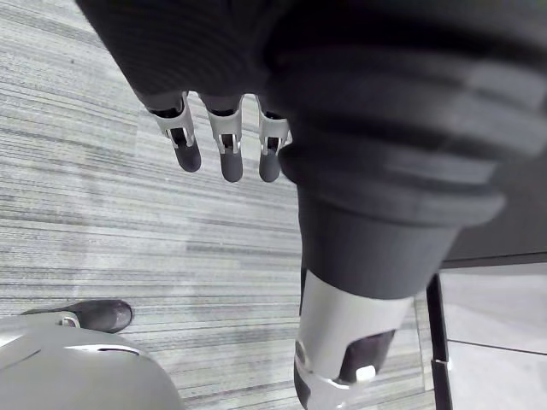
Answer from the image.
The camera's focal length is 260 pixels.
**Question:** Find the depth of point (274, 172). Report lengths in mm. Digits only.
**Answer:** 181

**Question:** How far from point (73, 57) is point (478, 358), in mm? Digits only.
**Answer:** 1424

**Question:** Depth of point (27, 69) from the viewer, in mm? Digits only.
**Answer:** 534

**Question:** Measure how far point (274, 172) and point (27, 69) are from each other. Report lengths in mm. Digits only.
**Answer:** 691

**Question:** Point (254, 207) vs point (205, 344), which is nearer the lens?
**Answer:** point (205, 344)

**Question:** Which would the camera see as farther away: point (478, 358) or point (207, 371)?
**Answer:** point (478, 358)

**Question:** Depth to point (73, 57), please. Report lengths in mm. Digits only.
**Answer:** 582

**Question:** How far apart, point to point, are point (207, 371) and point (254, 207), in mm? Digits only.
**Answer:** 411

